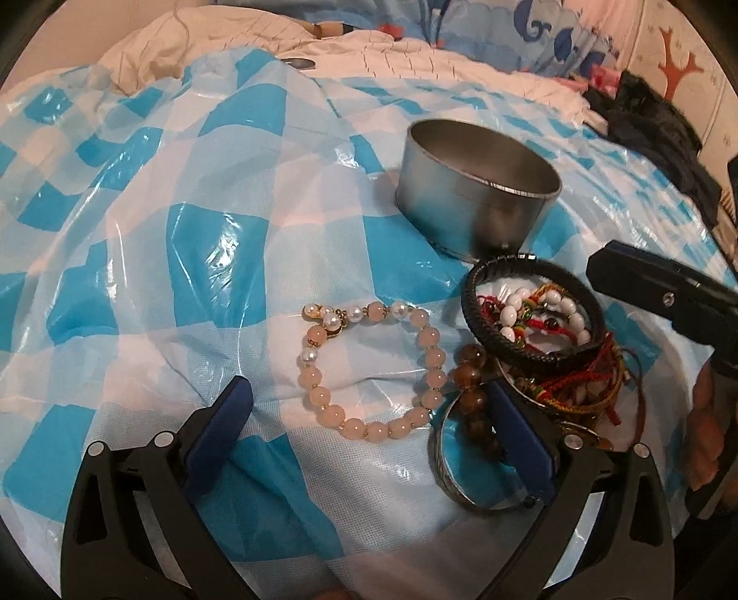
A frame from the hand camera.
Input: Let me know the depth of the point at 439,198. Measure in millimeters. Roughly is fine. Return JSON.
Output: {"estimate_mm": 131}
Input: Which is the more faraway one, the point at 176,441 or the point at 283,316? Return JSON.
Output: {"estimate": "point at 283,316"}
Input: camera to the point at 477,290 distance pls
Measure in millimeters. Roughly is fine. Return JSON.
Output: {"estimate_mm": 138}
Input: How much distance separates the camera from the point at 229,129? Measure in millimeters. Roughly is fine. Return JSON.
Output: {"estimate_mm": 124}
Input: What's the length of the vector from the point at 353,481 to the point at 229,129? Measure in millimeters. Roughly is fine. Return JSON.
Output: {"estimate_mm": 177}
